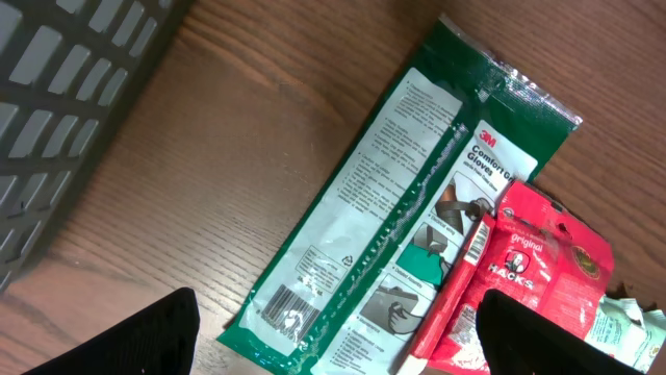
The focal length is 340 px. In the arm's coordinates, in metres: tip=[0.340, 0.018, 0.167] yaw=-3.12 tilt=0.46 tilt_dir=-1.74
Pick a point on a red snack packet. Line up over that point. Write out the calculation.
Red snack packet: at (546, 261)
Where the gripper would land: (313, 230)
Offset right in the picture ≈ 0.172 m
Offset up in the picture ≈ -0.021 m
Picture right, in the arm's axes = (cos(yaw), sin(yaw)) = (cos(-3.12), sin(-3.12)) = (-1.000, -0.022)
Picture up, in the arm's axes = (-sin(yaw), cos(yaw)) = (0.022, -1.000)
Move = offset right × picture right + offset up × picture up = 0.172 × (-1.000, -0.022) + (-0.021) × (0.022, -1.000) = (-0.172, 0.017) m
Target = tip + move = (0.340, 0.018) + (-0.172, 0.017) = (0.168, 0.035) m
Length of the move = √((-0.172)² + 0.017²) = 0.173 m
Lined up before the move (within 0.02 m)? 0.173 ≥ 0.02, so no
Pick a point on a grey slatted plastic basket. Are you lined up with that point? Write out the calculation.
Grey slatted plastic basket: at (84, 46)
Where the gripper would land: (313, 230)
Offset right in the picture ≈ -0.115 m
Offset up in the picture ≈ 0.100 m
Picture right, in the arm's axes = (cos(yaw), sin(yaw)) = (cos(-3.12), sin(-3.12)) = (-1.000, -0.022)
Picture up, in the arm's axes = (-sin(yaw), cos(yaw)) = (0.022, -1.000)
Move = offset right × picture right + offset up × picture up = -0.115 × (-1.000, -0.022) + 0.100 × (0.022, -1.000) = (0.117, -0.097) m
Target = tip + move = (0.340, 0.018) + (0.117, -0.097) = (0.457, -0.079) m
Length of the move = √(0.117² + (-0.097)²) = 0.152 m
Lined up (within 0.02 m)? 0.152 ≥ 0.02, so no
